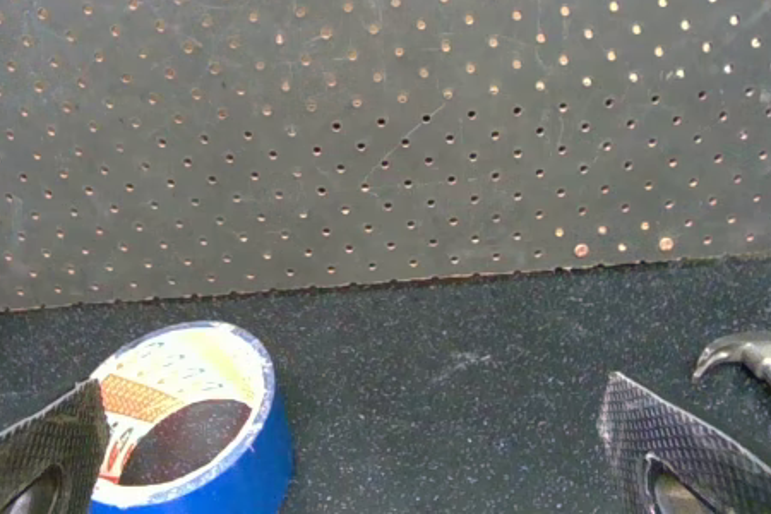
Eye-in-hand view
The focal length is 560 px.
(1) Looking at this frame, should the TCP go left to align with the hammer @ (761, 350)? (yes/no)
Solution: No
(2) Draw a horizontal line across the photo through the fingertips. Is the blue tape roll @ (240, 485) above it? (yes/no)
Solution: No
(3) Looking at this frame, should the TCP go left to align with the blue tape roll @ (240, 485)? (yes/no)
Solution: Yes
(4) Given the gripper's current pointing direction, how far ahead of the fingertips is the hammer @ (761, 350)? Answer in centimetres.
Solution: 13.1 centimetres
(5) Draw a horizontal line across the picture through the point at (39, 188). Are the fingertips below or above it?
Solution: Below
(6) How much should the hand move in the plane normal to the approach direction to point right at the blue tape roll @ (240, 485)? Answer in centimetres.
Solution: 4.3 centimetres to the left; 11.3 centimetres down
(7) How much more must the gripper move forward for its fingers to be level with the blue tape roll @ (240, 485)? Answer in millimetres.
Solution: 59 millimetres
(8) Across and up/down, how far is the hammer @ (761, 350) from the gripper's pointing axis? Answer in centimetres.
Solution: 19.0 centimetres to the right; 10.9 centimetres down
